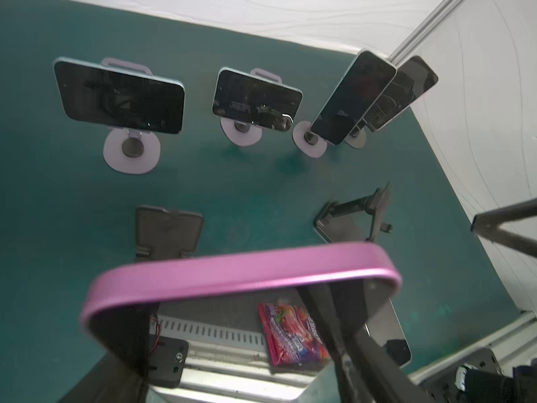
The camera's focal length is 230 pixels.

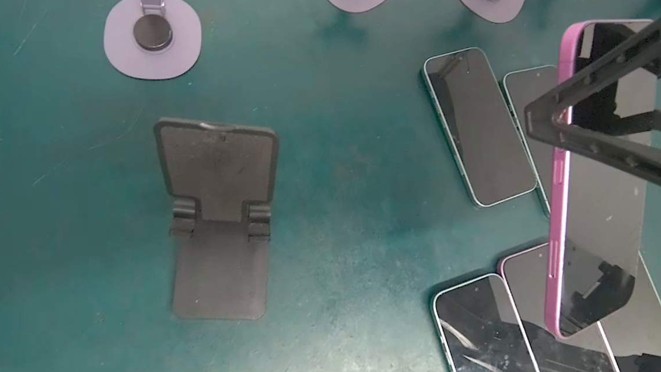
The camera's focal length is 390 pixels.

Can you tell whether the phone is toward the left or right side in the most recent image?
right
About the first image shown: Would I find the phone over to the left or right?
left
